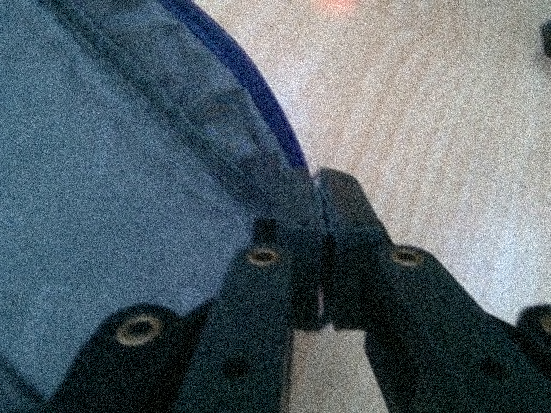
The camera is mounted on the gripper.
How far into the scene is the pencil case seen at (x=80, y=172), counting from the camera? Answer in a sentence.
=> The depth of the pencil case seen at (x=80, y=172) is 5.6 inches.
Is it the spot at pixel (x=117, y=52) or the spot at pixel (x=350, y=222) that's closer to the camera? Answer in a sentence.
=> Between the spot at pixel (x=117, y=52) and the spot at pixel (x=350, y=222), the lens is nearest to the spot at pixel (x=350, y=222).
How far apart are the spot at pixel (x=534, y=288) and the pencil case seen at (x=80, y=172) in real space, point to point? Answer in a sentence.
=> The spot at pixel (x=534, y=288) and the pencil case seen at (x=80, y=172) sit about 7.2 inches from each other.
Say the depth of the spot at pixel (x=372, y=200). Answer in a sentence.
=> The range from the camera to the spot at pixel (x=372, y=200) is 6.0 inches.
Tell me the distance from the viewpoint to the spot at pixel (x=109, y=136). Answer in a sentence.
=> Measured from the camera, the spot at pixel (x=109, y=136) is 6.0 inches away.
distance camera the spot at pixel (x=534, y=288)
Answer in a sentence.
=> By my estimate, the spot at pixel (x=534, y=288) is 5.6 inches from the camera.
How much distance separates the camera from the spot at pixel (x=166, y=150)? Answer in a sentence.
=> The estimated depth of the spot at pixel (x=166, y=150) from the camera is 6.0 inches.
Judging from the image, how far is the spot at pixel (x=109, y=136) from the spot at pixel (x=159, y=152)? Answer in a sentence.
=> Measured in 3D, the distance from the spot at pixel (x=109, y=136) to the spot at pixel (x=159, y=152) is 0.9 inches.
